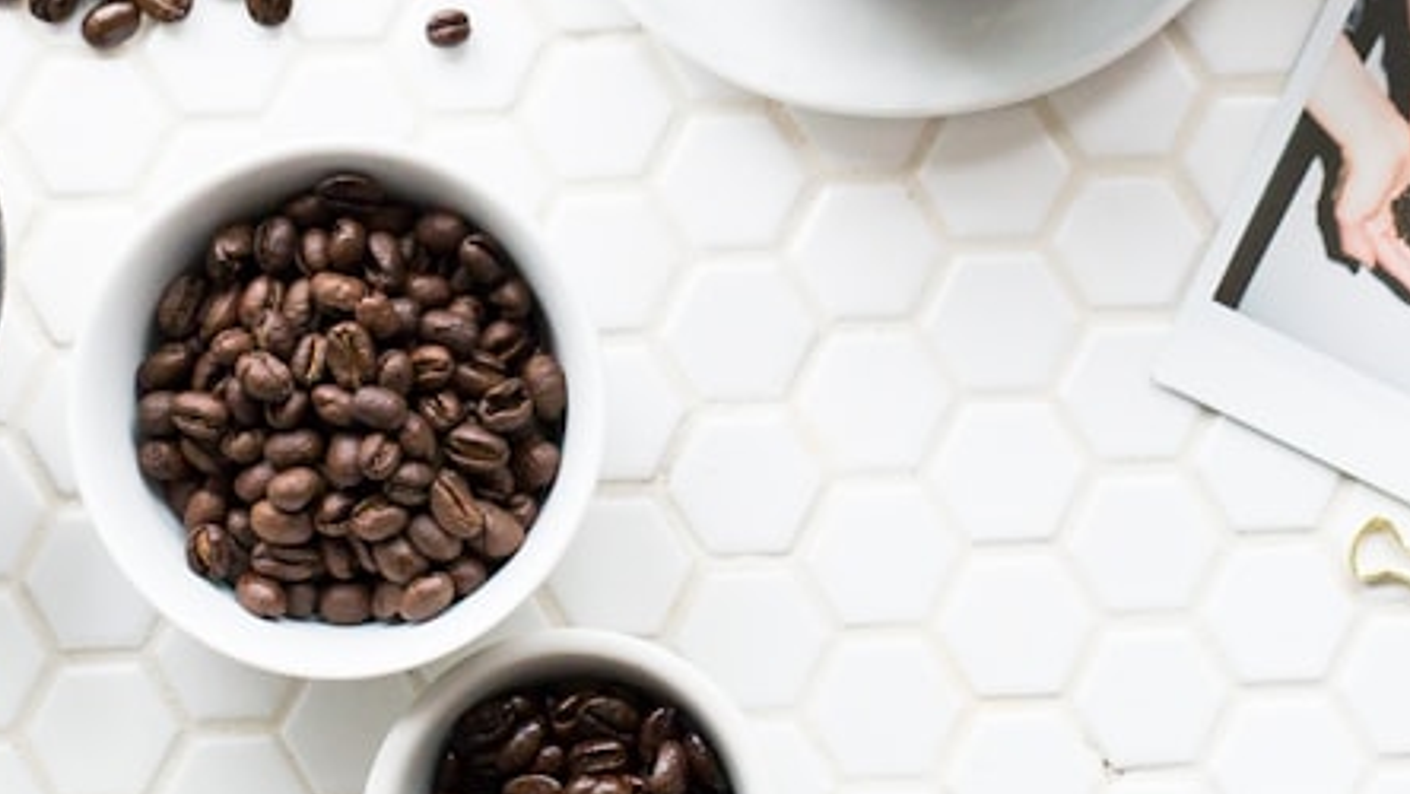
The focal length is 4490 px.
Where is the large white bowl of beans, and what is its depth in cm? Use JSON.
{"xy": [338, 414], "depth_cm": 72.1}
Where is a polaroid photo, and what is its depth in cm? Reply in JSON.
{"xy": [1405, 223], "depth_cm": 76.0}
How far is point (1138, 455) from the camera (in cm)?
76.5
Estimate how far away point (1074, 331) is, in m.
0.766
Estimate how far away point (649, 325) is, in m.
0.767
